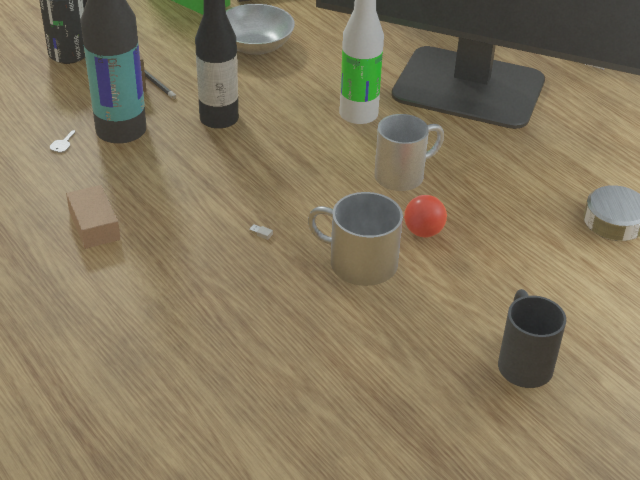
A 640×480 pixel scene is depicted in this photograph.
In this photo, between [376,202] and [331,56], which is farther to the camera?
[331,56]

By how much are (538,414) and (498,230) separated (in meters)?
0.32

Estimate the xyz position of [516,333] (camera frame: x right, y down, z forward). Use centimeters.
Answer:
(22.1, 10.5, 122.2)

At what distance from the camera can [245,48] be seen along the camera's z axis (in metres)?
1.75

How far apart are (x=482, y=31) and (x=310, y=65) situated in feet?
0.95

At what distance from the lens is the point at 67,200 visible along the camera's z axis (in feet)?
4.81

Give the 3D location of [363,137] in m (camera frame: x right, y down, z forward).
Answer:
(0.065, -0.154, 1.628)

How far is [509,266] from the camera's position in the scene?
142.2 cm

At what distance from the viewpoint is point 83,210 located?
1433 millimetres

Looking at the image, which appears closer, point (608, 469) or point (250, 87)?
point (608, 469)

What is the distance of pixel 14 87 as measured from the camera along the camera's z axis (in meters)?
1.70

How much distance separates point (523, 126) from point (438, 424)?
0.60 m

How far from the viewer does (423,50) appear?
5.900 ft

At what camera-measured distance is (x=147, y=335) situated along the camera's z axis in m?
1.31

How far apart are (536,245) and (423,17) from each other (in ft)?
1.43

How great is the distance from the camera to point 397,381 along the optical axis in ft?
4.16

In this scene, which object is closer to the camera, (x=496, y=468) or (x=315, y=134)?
(x=496, y=468)
